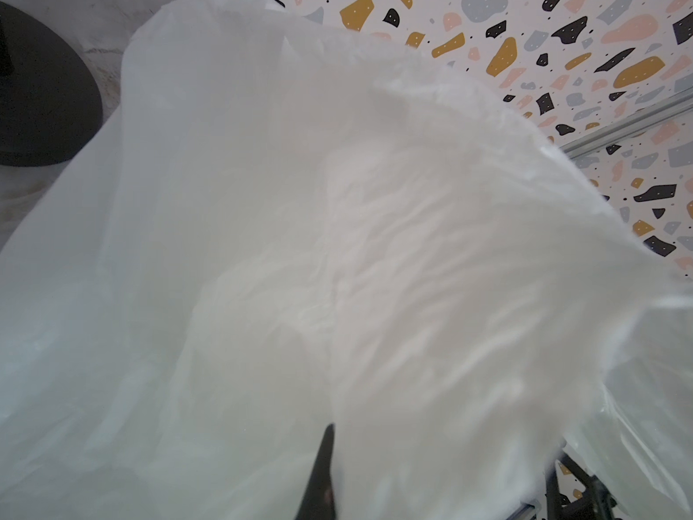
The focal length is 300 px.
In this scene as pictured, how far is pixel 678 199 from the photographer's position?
0.578 meters

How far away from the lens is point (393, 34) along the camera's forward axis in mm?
461

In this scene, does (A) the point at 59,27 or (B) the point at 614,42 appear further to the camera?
(B) the point at 614,42

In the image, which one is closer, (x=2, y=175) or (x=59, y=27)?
(x=2, y=175)

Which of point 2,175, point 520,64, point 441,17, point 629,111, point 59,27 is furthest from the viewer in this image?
point 629,111

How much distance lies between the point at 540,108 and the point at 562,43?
13.5cm

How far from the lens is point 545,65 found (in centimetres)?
51.8

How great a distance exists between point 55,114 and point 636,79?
0.829 meters

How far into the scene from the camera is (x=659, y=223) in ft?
1.939

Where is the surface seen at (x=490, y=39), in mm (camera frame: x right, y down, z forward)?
(223, -317, 472)

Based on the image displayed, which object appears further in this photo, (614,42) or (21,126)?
(614,42)

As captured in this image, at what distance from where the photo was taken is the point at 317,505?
0.195 feet

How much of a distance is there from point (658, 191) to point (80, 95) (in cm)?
91.0

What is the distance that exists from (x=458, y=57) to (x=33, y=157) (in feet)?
1.806

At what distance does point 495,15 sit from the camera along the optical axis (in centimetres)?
44.2

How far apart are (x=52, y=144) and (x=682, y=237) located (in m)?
0.923

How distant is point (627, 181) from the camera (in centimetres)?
63.6

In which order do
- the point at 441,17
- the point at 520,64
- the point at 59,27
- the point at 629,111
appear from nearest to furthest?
the point at 59,27, the point at 441,17, the point at 520,64, the point at 629,111

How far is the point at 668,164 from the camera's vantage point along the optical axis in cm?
59.6

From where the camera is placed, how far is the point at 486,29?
1.506 ft

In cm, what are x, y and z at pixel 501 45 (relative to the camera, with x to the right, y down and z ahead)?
(24.5, -31.5, 48.3)

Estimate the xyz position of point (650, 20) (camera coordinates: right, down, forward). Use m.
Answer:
(0.449, -0.330, 0.455)

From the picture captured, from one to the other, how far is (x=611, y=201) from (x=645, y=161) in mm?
88
